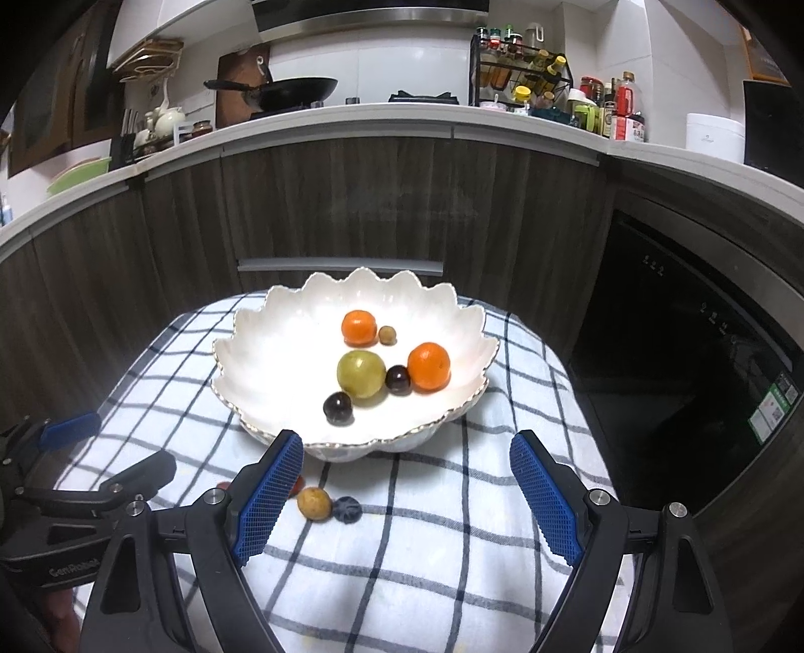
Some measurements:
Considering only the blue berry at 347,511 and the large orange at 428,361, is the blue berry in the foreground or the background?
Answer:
The foreground.
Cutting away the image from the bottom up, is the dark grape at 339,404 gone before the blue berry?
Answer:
No.
